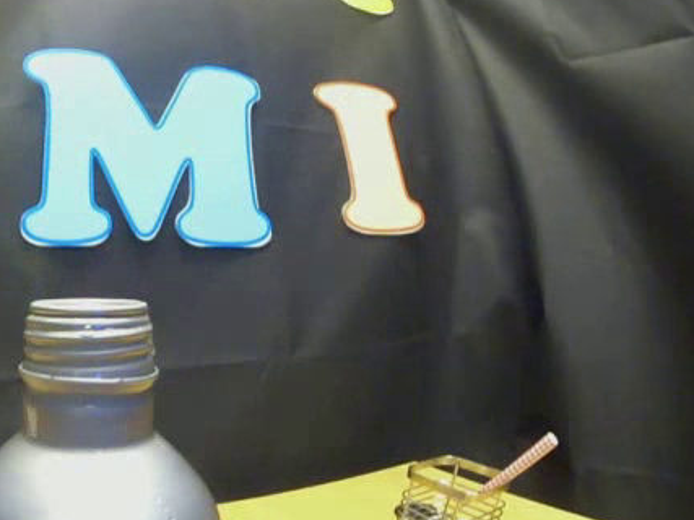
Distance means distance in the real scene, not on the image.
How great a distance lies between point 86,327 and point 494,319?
875 millimetres

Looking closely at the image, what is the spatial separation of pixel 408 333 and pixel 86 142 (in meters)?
0.542

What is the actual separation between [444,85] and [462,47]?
0.481ft

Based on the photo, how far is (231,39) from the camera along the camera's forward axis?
0.679m

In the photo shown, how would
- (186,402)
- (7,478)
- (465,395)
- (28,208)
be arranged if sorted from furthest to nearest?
(465,395), (186,402), (28,208), (7,478)

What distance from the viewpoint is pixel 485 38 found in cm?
98.8

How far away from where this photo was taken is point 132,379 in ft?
0.309

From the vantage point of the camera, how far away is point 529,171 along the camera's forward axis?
93.8cm

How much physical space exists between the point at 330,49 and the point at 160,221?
44.0cm

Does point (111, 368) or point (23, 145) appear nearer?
point (111, 368)

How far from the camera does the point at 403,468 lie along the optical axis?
28.56 inches

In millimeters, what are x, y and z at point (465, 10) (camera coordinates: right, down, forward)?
(324, -588, 1011)

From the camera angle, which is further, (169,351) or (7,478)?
(169,351)

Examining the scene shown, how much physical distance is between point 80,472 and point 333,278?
642 mm

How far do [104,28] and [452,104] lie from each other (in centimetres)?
60.8

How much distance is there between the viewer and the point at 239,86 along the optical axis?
0.672 metres

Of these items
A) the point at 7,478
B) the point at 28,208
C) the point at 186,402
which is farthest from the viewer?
the point at 186,402

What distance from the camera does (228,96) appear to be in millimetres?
659

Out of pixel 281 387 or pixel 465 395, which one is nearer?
pixel 281 387

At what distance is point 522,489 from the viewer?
79.3 centimetres

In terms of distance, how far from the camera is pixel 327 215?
73.0 centimetres

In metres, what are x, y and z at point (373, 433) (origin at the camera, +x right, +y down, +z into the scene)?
(0.053, 0.280, 0.754)

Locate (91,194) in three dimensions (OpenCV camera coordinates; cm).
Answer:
(-27.3, -8.9, 53.5)
